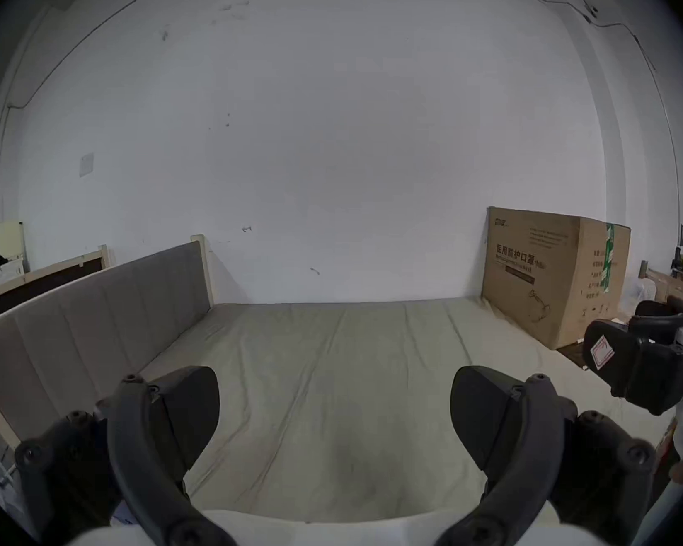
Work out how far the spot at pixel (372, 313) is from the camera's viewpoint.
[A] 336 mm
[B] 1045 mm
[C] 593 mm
[B] 1045 mm
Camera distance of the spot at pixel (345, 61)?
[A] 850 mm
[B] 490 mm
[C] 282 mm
[A] 850 mm
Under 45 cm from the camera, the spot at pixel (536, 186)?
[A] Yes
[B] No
[B] No
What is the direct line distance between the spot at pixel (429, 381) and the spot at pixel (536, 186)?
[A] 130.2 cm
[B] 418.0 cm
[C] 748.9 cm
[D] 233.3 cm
[A] 130.2 cm
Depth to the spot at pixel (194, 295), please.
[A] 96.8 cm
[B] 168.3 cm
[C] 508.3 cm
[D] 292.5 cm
[A] 96.8 cm
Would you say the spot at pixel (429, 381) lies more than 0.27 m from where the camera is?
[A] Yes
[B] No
[A] Yes
